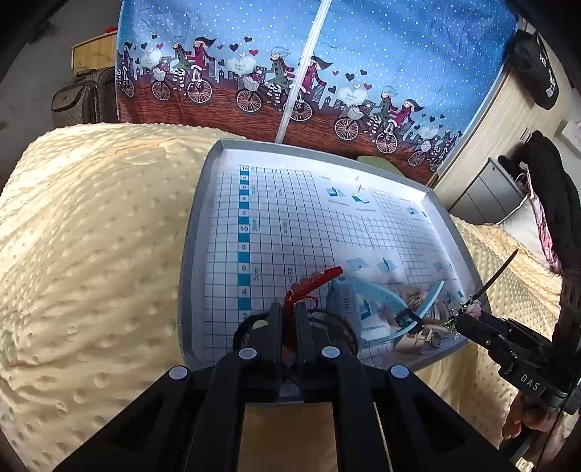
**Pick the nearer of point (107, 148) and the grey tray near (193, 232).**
The grey tray near (193, 232), it seems.

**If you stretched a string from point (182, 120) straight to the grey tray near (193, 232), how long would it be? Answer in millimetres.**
Close to 822 mm.

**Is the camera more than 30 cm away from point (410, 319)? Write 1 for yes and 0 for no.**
0

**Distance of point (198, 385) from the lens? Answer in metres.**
Looks like 0.060 m.

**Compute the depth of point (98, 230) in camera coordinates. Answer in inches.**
About 5.3 in.

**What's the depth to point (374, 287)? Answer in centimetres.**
I'd say 15.7 cm.

